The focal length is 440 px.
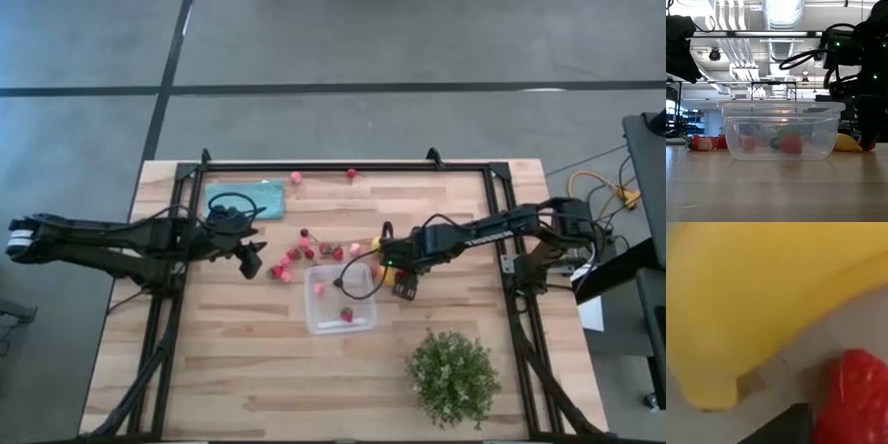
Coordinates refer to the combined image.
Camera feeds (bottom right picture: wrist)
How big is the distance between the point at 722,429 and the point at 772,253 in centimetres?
5.4

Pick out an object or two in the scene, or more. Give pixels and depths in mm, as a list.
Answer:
- red strawberry (877,435): 89 mm
- yellow banana (851,228): 83 mm

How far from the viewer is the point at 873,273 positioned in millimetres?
87

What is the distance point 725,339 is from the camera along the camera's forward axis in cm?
9.5

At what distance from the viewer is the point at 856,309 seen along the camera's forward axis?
0.112 meters

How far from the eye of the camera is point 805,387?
0.116 meters

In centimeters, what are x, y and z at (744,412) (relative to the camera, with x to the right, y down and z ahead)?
(-0.8, 2.1, 11.9)

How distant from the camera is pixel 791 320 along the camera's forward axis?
93 mm

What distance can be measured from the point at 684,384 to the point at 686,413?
0.056 ft

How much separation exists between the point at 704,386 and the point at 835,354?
3.3 centimetres

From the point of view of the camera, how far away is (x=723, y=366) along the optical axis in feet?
0.327

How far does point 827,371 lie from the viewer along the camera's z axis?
115 millimetres

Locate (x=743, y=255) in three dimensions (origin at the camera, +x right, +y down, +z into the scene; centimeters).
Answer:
(-0.6, -1.4, 8.7)

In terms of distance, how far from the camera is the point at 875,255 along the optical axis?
0.278 ft
